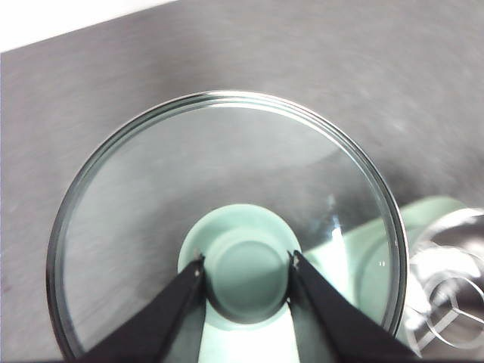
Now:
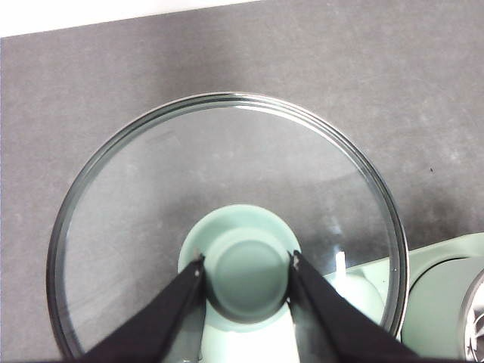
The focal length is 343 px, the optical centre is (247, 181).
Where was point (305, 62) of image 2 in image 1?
[236, 54]
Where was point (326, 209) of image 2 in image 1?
[275, 200]
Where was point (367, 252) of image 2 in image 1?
[323, 238]
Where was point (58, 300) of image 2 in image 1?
moved
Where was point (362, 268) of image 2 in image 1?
[314, 255]
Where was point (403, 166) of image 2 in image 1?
hidden
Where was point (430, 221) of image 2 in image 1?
hidden
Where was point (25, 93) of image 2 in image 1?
out of view
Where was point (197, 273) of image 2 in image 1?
on the gripper
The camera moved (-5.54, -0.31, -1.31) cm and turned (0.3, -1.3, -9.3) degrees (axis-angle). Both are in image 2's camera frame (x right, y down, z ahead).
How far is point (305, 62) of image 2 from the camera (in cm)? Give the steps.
Same point in image 1: (236, 54)
Lens distortion: small
With the camera's turn undone = (236, 54) rotated by (-0.3, 1.3, 9.3) degrees = (264, 57)
Shift in x = 264 − 305 = -41 px
Pixels from centre = 264 − 247 = 17 px
Depth = (focal length × move right − pixels from centre × move ahead) / shift = (343 × (-5.54) − 17 × (-1.31)) / (-41) = (-1900.22 − (-22.27)) / (-41) = -1877.95 / (-41) = 45.8 cm
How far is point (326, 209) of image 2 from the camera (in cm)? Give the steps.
Same point in image 1: (275, 200)
Lens distortion: small
With the camera's turn undone = (275, 200) rotated by (-0.3, 1.3, 9.3) degrees = (279, 207)
Shift in x = 279 − 326 = -47 px
Pixels from centre = 279 − 247 = 32 px
Depth = (focal length × move right − pixels from centre × move ahead) / shift = (343 × (-5.54) − 32 × (-1.31)) / (-47) = (-1900.22 − (-41.92)) / (-47) = -1858.3 / (-47) = 39.5 cm
